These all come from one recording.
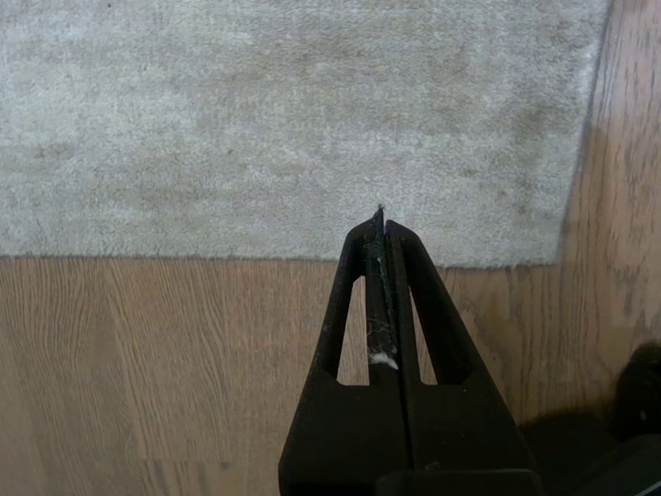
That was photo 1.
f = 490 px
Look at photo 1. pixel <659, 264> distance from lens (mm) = 505
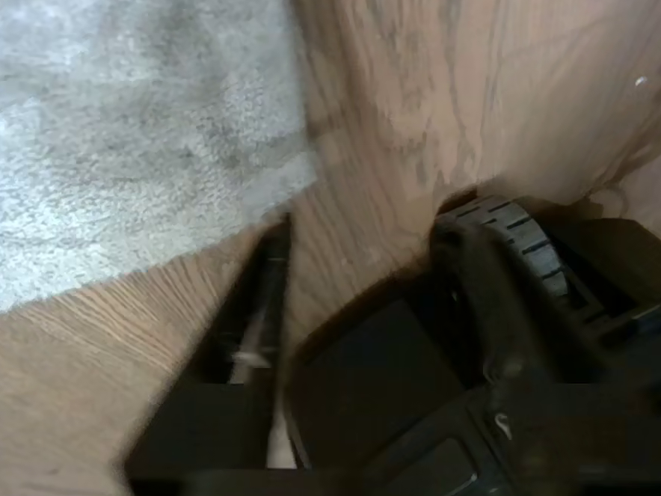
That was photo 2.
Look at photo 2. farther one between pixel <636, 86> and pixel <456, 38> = pixel <636, 86>
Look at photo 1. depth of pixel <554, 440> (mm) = 517
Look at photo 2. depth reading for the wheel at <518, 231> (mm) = 391
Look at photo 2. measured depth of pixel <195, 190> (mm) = 299
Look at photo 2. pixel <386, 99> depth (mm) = 335
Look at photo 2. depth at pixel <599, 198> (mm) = 578
